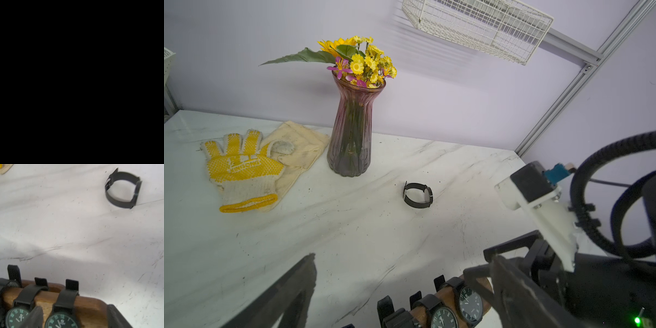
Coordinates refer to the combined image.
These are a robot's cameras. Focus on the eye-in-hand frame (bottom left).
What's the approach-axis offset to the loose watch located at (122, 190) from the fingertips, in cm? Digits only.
20.0

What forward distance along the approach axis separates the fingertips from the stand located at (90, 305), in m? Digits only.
0.023

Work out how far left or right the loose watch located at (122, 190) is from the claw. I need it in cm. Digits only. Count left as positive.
-10.1

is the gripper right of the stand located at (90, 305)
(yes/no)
no

